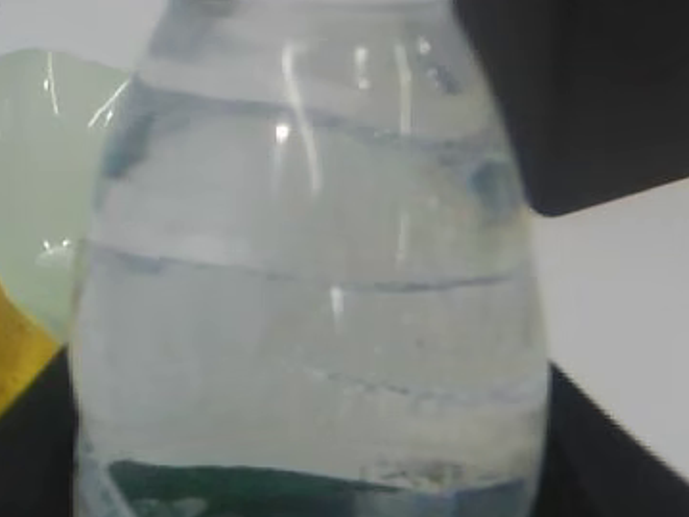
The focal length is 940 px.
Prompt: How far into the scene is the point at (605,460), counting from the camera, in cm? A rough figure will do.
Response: The camera is 9 centimetres from the point at (605,460).

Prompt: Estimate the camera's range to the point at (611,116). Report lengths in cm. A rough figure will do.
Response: Depth: 31 centimetres.

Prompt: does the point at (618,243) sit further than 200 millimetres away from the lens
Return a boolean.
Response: true

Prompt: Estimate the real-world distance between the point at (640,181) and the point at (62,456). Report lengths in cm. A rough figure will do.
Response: Straight line: 27 centimetres.

